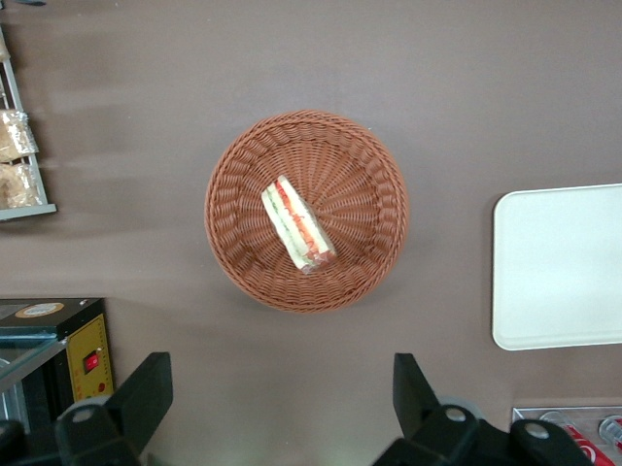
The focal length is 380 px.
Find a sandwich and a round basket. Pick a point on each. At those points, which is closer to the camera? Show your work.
Sandwich: at (309, 248), depth ~ 48.3 cm
Round basket: at (340, 169), depth ~ 57.1 cm
Depths: 48.3 < 57.1
Closer: sandwich
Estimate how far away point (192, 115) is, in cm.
57.3
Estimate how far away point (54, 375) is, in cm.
51.1
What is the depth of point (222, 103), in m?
0.57
